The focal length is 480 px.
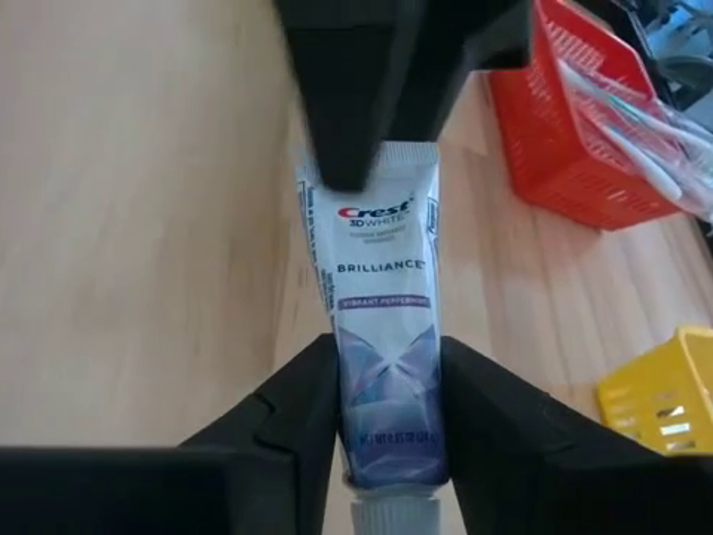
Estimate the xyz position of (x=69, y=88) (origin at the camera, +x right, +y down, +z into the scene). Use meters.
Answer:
(-0.110, -0.069, 0.182)

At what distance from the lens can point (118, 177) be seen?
0.578 ft

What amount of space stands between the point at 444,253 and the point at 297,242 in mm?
82

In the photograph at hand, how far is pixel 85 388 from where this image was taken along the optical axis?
5.53 inches

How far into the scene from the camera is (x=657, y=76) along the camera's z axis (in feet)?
1.65

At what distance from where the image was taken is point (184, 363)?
0.518ft

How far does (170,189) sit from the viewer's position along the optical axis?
7.26 inches

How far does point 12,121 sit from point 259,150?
91 mm

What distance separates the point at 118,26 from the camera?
207 mm

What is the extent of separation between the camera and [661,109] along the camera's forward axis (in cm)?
30.5

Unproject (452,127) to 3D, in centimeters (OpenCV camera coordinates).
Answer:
(6.0, -8.7, 30.1)

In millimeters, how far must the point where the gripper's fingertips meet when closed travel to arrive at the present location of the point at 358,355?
21

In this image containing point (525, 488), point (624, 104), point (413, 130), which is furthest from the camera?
point (624, 104)

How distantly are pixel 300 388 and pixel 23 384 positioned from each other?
103 millimetres

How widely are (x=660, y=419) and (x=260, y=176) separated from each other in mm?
211

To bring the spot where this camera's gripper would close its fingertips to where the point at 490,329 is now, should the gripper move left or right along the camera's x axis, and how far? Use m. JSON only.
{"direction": "right", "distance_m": 0.057}

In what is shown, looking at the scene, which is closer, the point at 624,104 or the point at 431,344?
the point at 431,344

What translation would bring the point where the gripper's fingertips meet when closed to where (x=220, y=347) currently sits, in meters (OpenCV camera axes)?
(-0.056, 0.008, 0.057)

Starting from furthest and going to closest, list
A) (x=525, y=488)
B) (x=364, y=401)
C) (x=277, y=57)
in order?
(x=277, y=57)
(x=364, y=401)
(x=525, y=488)

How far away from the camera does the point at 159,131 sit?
194 mm

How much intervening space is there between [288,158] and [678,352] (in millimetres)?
196

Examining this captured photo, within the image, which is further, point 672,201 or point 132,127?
point 672,201

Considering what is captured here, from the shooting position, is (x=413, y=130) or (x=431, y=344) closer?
(x=431, y=344)

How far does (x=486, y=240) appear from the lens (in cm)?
26.7

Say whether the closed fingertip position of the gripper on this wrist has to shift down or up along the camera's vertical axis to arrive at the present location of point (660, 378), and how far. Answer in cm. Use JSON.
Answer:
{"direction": "down", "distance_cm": 3.2}

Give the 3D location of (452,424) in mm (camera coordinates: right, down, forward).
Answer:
(18, 29, 90)

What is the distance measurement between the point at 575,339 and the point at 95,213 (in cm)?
24.2
